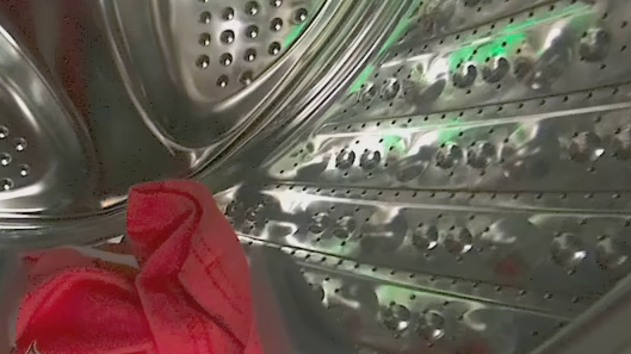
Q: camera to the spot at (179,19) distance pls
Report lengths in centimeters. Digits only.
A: 39.2
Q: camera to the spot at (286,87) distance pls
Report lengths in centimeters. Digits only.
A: 44.2
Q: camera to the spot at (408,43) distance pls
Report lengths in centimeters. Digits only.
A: 41.3
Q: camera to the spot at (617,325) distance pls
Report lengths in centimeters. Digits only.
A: 17.8
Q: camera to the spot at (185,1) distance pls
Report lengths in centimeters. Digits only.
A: 38.9
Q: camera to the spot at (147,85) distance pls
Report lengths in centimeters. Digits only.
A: 40.3
